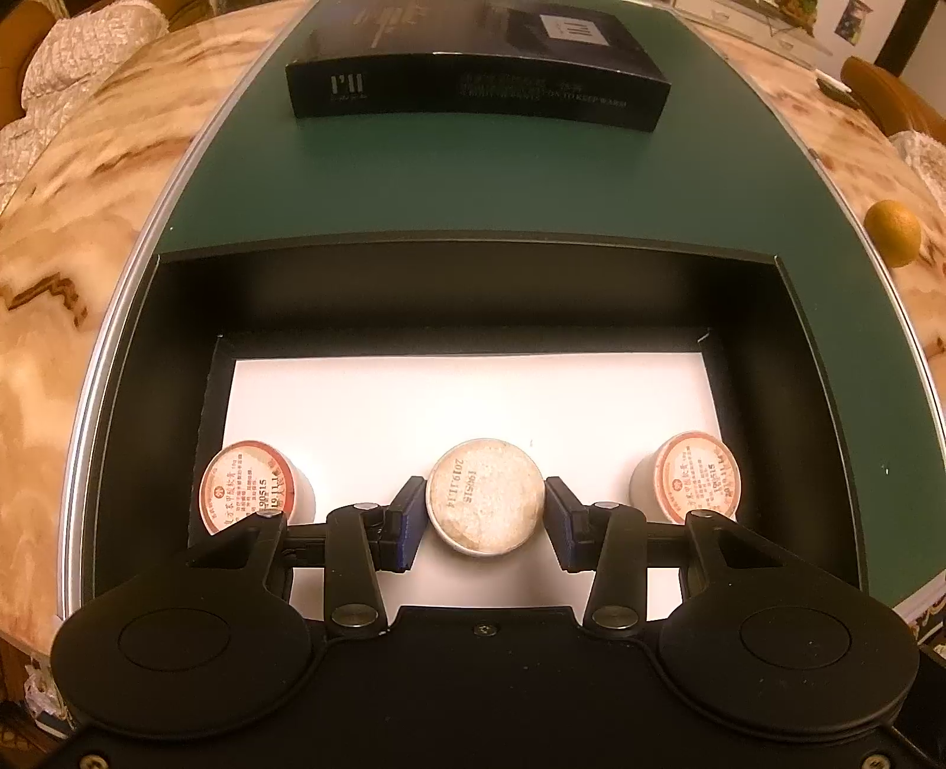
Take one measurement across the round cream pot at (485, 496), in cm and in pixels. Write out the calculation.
Physical size ≈ 3.9 cm
Opposite edges: (484, 438), (484, 558)
Apparent size = 558 - 438 = 120 px
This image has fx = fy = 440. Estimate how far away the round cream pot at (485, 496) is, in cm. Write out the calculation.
Depth = focal length * physical size / apparent size = 440 * 3.9 / 120 = 14.3 cm
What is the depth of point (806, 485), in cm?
13.8
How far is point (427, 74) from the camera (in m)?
0.24
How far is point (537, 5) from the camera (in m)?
0.29
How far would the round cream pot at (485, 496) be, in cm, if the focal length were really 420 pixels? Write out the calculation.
Depth = focal length * physical size / apparent size = 420 * 3.9 / 120 = 13.7 cm
